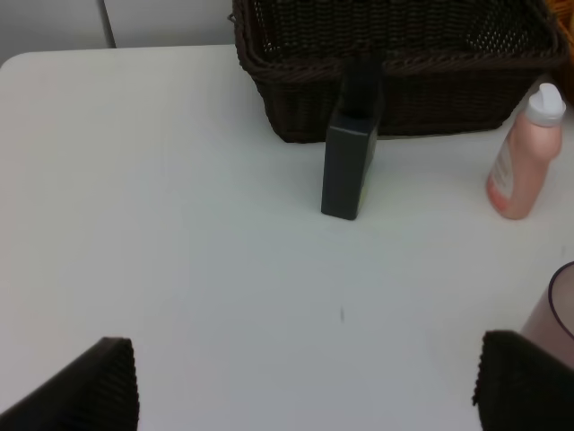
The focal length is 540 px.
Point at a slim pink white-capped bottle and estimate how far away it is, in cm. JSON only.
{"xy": [533, 143], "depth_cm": 42.5}
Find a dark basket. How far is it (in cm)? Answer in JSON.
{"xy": [463, 60], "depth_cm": 47.0}
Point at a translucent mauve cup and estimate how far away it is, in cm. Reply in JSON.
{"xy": [549, 328], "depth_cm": 32.9}
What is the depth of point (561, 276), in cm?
33.5
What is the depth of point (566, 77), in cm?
58.1
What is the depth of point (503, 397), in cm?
10.2
